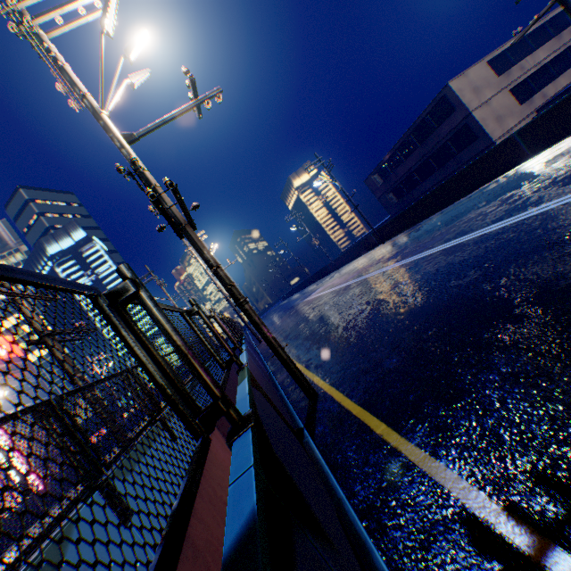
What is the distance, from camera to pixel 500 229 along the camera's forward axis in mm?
6574

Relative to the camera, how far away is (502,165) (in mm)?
13406

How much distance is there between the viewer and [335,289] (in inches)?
743

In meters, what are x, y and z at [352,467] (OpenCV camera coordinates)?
(0.70, 1.90, 2.98)

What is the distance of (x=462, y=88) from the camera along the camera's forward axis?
23.0m

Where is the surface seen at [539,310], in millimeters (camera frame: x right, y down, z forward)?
(2830, 274, 3184)

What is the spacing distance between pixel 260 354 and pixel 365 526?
1266cm

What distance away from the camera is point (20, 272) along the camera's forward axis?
1.13 m

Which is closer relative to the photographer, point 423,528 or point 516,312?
point 423,528

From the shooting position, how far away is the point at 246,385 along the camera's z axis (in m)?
2.92

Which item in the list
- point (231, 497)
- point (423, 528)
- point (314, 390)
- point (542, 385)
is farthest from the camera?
point (314, 390)

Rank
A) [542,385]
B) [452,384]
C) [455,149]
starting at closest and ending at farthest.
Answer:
[542,385]
[452,384]
[455,149]

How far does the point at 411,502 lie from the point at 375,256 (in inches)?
753

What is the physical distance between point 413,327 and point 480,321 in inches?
52.4

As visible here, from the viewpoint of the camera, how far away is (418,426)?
285 centimetres

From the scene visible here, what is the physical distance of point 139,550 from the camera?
3.38 meters

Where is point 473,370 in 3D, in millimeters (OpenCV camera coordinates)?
(1999, 907, 3039)

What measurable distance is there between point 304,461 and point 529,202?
7.95 metres

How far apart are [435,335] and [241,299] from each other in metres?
3.27

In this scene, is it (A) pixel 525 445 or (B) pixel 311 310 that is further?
(B) pixel 311 310

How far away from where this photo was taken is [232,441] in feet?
5.59

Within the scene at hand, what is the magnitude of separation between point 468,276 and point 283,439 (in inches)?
188

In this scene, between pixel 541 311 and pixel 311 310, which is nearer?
pixel 541 311
